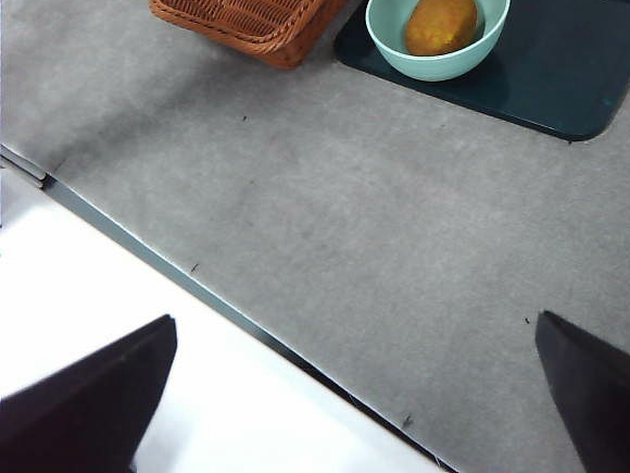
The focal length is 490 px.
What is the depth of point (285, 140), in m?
0.462
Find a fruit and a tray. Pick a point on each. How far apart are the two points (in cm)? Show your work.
Fruit: pixel (440, 27), depth ~ 41.6 cm
Tray: pixel (558, 71), depth ~ 41.9 cm
Gap in the image plane ~ 10.7 cm
Depth gap = 41.9 - 41.6 = 0.3 cm
Straight-line distance = sqrt(gap in the image plane**2 + depth gap**2) = sqrt(10.7**2 + 0.3**2) = 10.7 cm
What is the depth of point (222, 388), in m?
0.371
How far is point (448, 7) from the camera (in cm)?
42.0
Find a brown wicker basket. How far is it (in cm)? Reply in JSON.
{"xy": [264, 4], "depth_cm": 53.8}
